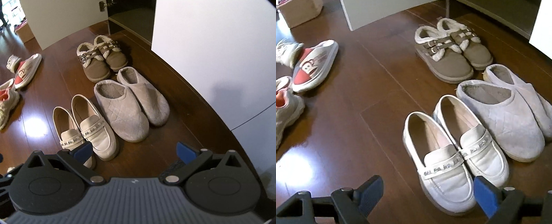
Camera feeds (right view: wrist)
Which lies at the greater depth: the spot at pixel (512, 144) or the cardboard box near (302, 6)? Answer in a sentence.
For the spot at pixel (512, 144) versus the cardboard box near (302, 6), the deeper object is the cardboard box near (302, 6).

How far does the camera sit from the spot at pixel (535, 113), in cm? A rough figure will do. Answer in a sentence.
Relative to the camera, the spot at pixel (535, 113) sits at a depth of 42 cm.

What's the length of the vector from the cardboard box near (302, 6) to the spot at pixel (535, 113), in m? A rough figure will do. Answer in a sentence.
Measured in 3D, the distance from the cardboard box near (302, 6) to the spot at pixel (535, 113) is 1.25 m.

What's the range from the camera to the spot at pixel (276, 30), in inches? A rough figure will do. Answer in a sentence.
Along the camera's viewing axis, the spot at pixel (276, 30) is 42 in out.

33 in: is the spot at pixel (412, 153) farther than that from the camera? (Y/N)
N.

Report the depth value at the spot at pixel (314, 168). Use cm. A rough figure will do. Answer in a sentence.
In camera coordinates, the spot at pixel (314, 168) has a depth of 46 cm.

